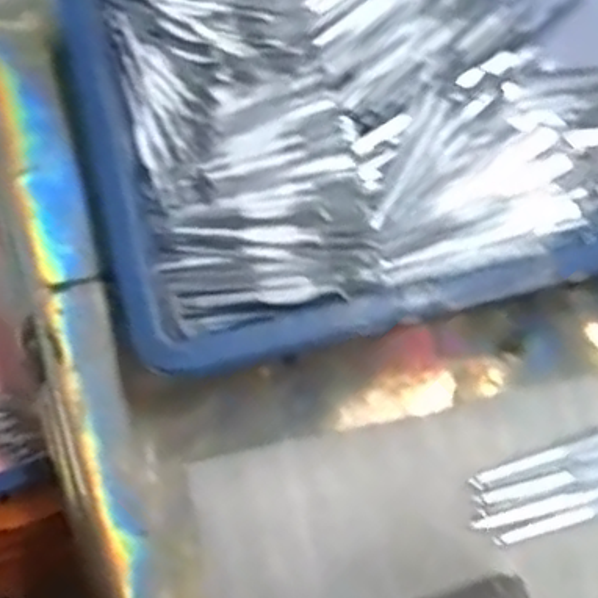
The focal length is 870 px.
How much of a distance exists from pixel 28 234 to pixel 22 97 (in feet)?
0.272

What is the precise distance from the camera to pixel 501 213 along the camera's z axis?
42.8 centimetres

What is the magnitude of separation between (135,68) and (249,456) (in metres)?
0.207

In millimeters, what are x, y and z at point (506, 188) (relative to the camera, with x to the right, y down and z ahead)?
(104, -55, 434)

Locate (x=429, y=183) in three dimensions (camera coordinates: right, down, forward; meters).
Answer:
(0.067, -0.058, 0.443)

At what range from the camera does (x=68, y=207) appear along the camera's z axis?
477 mm

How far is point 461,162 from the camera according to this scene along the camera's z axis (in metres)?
0.448

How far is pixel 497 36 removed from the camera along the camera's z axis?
0.486 m

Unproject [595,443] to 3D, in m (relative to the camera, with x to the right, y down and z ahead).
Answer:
(0.149, 0.073, 0.430)

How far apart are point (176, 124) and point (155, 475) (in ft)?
0.575

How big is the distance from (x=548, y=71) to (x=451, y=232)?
5.00 inches

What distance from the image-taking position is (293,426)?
0.440 metres

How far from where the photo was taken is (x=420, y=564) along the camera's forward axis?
0.406m

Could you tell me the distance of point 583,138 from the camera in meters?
0.458

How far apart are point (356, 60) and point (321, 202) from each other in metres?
0.100

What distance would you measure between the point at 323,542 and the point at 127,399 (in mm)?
123

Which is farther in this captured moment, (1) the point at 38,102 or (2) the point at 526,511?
(1) the point at 38,102

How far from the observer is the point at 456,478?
1.402 feet

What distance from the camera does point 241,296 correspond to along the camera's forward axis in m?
0.422
